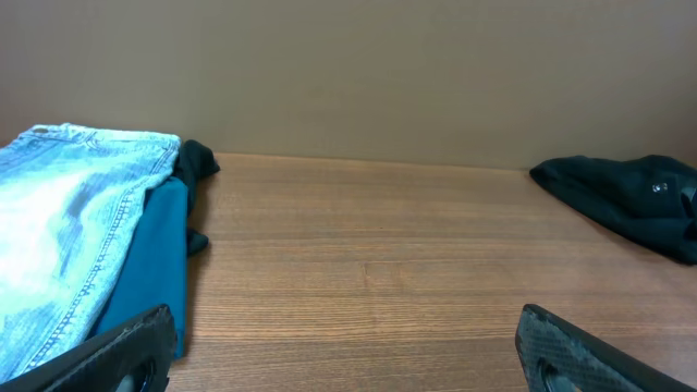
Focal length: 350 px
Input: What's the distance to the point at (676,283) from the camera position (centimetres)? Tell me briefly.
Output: In camera coordinates, the point at (676,283) has a depth of 42.1 cm.
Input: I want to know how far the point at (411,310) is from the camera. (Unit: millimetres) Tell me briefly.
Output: From where the picture was taken, the point at (411,310) is about 336 mm away.
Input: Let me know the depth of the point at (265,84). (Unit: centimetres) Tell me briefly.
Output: In camera coordinates, the point at (265,84) has a depth of 54.4 cm.
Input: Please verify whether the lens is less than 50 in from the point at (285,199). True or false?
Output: true
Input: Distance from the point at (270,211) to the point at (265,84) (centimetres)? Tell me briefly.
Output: A string stretched from the point at (265,84) to the point at (270,211) would measure 21.3 cm.
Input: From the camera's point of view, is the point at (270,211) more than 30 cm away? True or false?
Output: true
